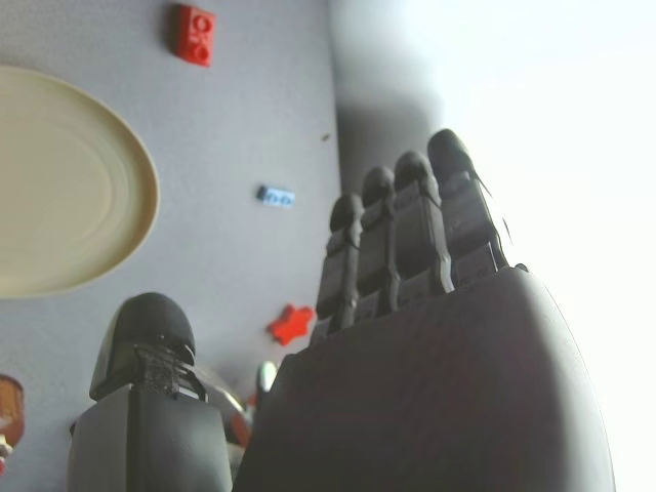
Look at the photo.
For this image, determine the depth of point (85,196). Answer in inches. 9.3 inches
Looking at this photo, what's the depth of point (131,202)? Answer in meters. 0.255 meters
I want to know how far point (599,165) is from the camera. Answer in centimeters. 30.4 centimeters
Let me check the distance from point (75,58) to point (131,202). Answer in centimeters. 9.6 centimeters
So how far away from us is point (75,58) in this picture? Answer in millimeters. 205 millimeters
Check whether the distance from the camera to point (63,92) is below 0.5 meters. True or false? True
